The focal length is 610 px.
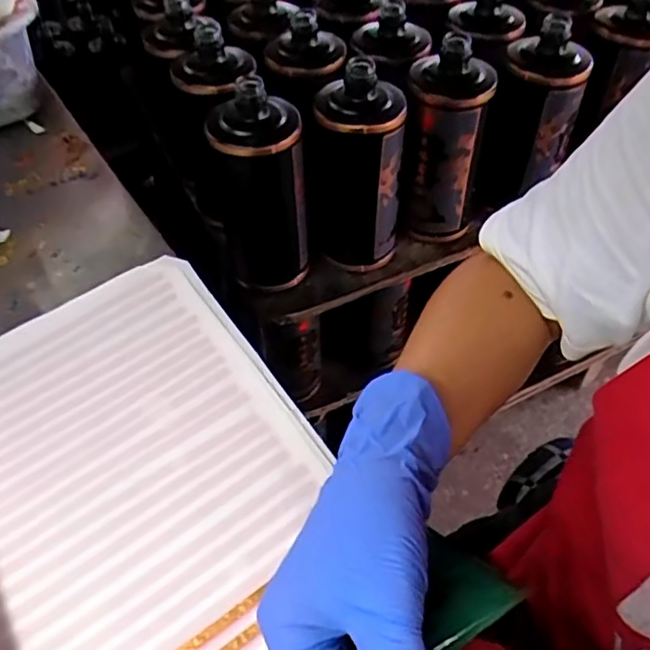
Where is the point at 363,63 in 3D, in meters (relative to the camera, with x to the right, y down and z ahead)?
(0.031, -0.214, 0.504)

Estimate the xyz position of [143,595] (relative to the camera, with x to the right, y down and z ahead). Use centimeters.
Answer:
(-9.8, 14.6, 33.1)

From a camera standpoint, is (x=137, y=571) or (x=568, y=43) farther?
(x=568, y=43)

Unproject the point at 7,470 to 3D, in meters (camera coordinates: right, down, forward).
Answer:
(-0.199, 0.091, 0.385)

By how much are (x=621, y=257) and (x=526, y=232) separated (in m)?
0.062

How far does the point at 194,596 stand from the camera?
0.328m

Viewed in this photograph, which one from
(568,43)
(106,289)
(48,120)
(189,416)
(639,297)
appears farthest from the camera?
(48,120)

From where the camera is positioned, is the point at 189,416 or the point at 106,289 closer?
the point at 189,416

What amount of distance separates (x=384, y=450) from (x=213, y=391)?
0.589 ft

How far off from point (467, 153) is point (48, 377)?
406mm

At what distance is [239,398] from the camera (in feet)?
1.323

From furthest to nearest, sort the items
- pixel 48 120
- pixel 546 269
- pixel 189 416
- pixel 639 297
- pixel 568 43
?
pixel 48 120, pixel 568 43, pixel 189 416, pixel 546 269, pixel 639 297

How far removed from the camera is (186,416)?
397 millimetres

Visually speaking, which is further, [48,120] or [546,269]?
[48,120]

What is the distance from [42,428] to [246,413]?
0.136 metres

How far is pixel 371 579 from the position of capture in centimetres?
22.0

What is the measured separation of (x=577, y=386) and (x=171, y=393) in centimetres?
46.3

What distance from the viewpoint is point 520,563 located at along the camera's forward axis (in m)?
0.420

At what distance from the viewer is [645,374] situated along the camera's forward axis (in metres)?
0.256

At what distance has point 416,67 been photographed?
565 mm

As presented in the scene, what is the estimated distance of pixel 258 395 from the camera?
401 mm

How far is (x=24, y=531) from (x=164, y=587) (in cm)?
9.5

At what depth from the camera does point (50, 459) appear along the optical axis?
1.274 ft
